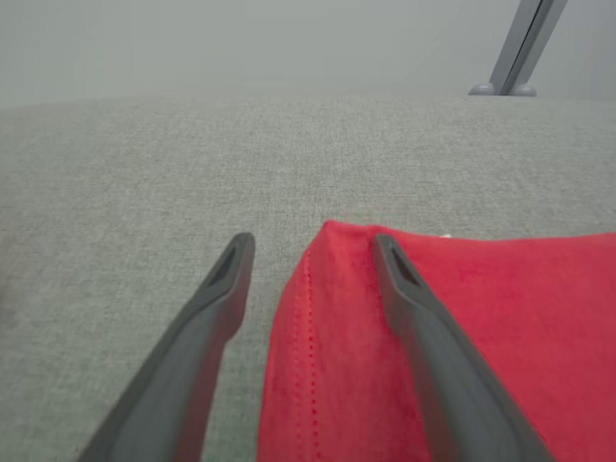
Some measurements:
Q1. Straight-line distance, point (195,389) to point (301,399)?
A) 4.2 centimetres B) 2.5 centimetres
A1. A) 4.2 centimetres

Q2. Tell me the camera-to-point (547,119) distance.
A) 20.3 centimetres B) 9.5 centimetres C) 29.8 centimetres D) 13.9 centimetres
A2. A) 20.3 centimetres

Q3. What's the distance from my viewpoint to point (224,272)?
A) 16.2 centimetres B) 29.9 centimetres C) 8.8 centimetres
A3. C) 8.8 centimetres

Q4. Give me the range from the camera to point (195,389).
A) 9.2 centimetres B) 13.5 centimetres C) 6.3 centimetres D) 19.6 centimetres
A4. C) 6.3 centimetres

